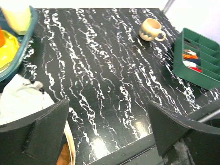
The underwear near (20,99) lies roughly 13.4 inches from the fingertips.
